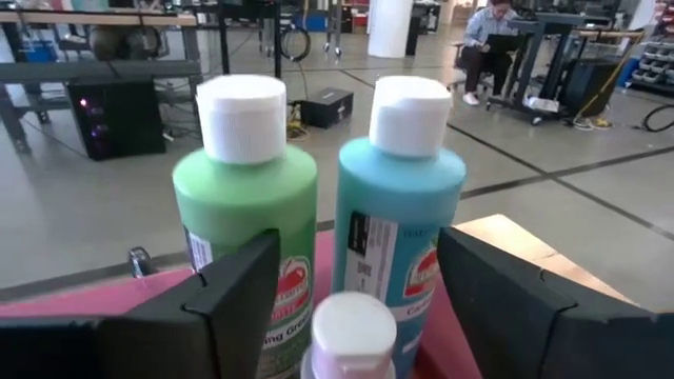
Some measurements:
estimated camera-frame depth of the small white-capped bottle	4.2 inches.
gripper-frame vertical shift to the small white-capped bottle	Down by 0.9 inches.
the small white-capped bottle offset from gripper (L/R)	Left by 0.2 inches.
